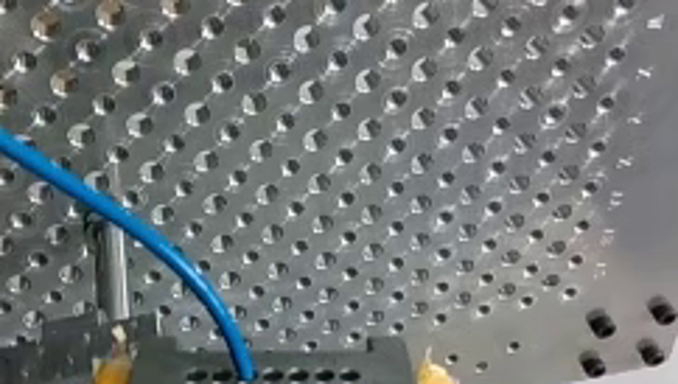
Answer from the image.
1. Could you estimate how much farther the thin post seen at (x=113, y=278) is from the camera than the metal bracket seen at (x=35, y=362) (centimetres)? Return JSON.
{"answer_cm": 8.8}
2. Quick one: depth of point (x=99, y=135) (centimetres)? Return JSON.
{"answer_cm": 28.6}
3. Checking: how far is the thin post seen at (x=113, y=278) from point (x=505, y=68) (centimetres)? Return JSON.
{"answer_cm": 15.7}
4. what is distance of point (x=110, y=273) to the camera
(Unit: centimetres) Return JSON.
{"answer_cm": 28.6}
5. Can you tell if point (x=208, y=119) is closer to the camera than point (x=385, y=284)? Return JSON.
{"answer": true}
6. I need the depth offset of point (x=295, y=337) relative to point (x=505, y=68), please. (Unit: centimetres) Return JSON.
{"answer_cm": 5.9}
